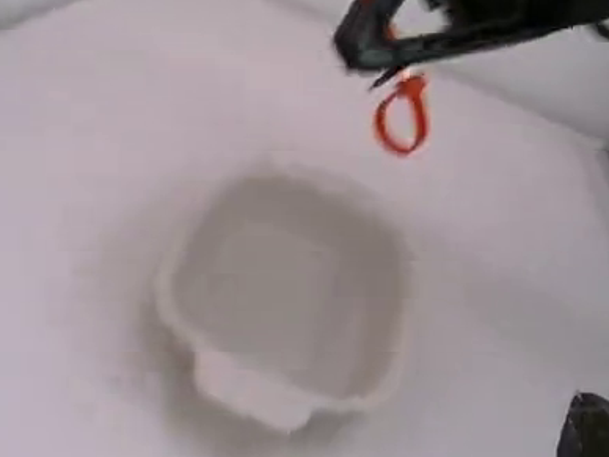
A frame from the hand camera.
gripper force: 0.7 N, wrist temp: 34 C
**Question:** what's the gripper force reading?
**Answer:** The gripper force reads 0.7 N.

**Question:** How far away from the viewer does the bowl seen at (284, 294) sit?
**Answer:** 40.9 cm.

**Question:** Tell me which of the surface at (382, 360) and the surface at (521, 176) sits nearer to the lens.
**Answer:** The surface at (382, 360).

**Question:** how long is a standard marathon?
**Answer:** A standard marathon is about 42.2 km long.

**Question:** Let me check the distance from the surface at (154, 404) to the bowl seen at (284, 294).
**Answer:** 12.5 cm.

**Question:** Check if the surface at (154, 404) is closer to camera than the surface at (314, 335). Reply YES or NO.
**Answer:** YES.

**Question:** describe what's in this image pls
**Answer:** A blurry wrist-cam view of an empty white dish with a handle tab on a pale surface, with a dark gripper at the top by a small red-orange loop that looks like a zip tie.

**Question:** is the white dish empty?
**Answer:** Yes, there's nothing in the dish.

